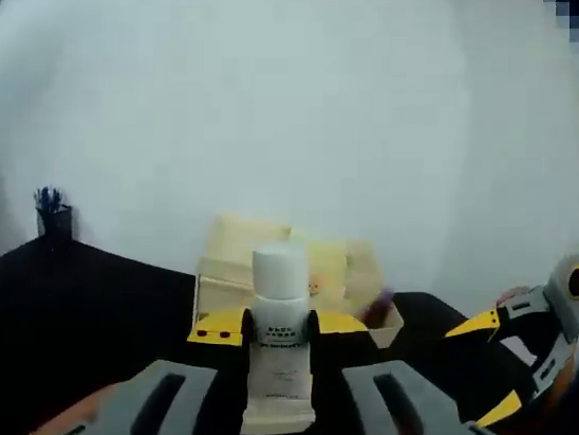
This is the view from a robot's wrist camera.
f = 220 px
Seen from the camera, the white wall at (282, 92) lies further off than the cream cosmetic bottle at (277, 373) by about 306mm.
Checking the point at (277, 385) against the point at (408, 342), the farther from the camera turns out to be the point at (408, 342).
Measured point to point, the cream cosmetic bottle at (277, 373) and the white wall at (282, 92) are 458mm apart.
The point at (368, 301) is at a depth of 373mm.
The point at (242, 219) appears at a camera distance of 449mm.
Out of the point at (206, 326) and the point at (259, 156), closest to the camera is the point at (206, 326).
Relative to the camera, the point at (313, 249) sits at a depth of 414mm.
